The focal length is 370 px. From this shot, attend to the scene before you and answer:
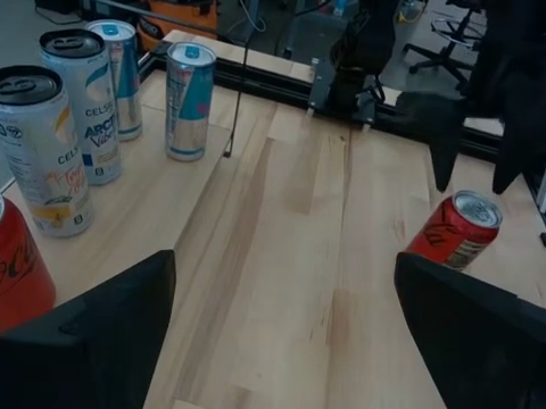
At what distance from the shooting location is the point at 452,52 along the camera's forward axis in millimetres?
3151

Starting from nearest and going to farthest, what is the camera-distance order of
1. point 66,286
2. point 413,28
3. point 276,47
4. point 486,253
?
1. point 66,286
2. point 486,253
3. point 276,47
4. point 413,28

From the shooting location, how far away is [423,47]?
328.9 cm

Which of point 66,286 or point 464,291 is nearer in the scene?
point 464,291

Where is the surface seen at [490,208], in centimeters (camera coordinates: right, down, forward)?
(23.1, 0.4, 39.6)

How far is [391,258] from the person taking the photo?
0.493 metres

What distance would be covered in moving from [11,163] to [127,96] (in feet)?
0.585

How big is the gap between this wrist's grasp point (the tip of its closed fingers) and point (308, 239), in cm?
38.0

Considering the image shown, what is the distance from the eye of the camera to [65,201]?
1.072 ft

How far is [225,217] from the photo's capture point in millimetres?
482

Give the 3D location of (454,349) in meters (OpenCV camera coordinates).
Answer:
(0.042, 0.034, 0.086)

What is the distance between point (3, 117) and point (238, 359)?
288 mm

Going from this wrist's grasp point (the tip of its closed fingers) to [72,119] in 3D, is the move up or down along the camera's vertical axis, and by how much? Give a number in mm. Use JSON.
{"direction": "up", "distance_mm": 89}

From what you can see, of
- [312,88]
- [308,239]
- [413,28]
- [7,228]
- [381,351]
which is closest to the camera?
[7,228]

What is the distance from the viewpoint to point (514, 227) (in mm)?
588

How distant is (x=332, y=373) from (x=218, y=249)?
18.7 centimetres

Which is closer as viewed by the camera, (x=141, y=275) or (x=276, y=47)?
(x=141, y=275)

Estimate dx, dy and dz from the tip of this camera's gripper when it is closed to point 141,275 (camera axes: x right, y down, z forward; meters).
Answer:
(-0.036, -0.004, -0.029)

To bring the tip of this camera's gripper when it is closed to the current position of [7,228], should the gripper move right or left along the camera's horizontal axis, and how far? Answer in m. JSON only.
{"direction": "left", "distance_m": 0.176}

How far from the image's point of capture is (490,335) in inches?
2.97

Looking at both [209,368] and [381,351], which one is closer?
[209,368]

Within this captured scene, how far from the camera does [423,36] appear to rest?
11.001 ft

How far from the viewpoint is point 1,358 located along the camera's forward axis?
3.7 centimetres

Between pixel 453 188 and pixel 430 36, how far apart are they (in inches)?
127.91

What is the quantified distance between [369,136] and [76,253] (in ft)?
1.731

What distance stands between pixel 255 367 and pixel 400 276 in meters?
0.290

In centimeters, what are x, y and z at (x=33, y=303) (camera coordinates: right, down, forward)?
(-18.3, 7.6, 27.4)
